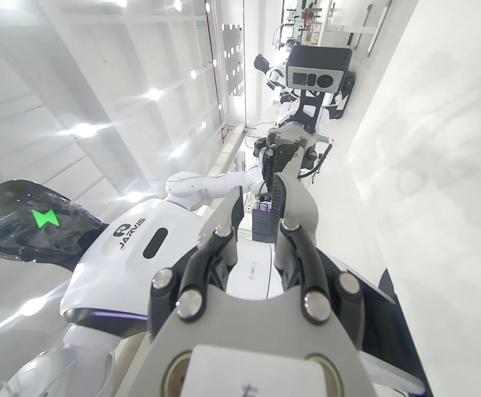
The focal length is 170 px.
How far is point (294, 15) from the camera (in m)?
4.856
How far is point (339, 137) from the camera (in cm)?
268.8
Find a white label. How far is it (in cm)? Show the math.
Location: (216, 372)
Edge pixels: (187, 371), (322, 371)
Size in the image = 322 − 187 = 135 px
True size ≈ 3.7 cm
Depth = focal length × true size / size in the image = 170 × 3.7 / 135 = 4.7 cm
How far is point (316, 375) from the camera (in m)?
0.045
